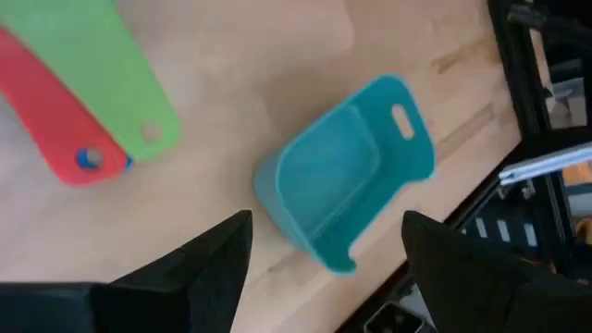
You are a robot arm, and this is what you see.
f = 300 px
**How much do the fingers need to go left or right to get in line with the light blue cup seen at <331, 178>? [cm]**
right by 2.0 cm

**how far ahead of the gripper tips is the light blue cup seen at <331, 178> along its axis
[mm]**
roughly 162 mm

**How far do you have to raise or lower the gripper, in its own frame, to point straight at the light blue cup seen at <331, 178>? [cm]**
down by 4.8 cm

